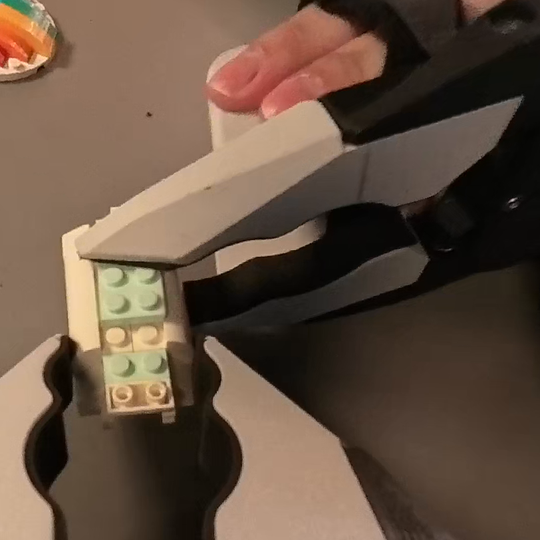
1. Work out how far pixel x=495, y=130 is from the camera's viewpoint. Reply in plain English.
From the lens, pixel x=495, y=130 is about 14.8 centimeters away.
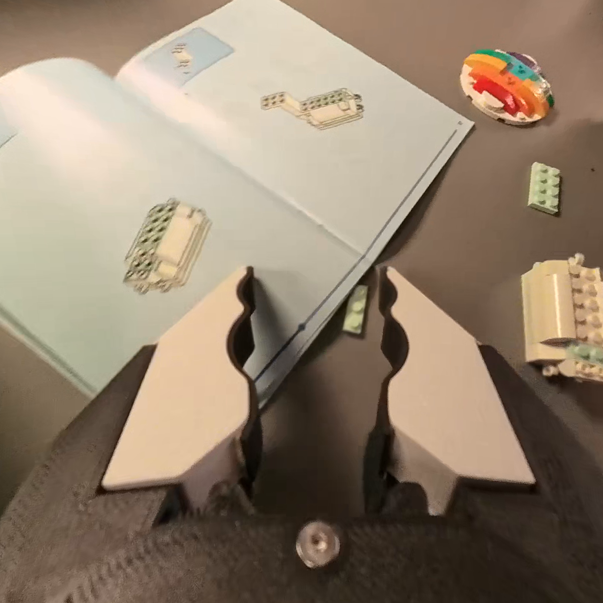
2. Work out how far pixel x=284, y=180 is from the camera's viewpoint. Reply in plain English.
From the lens, pixel x=284, y=180 is about 18.6 centimeters away.
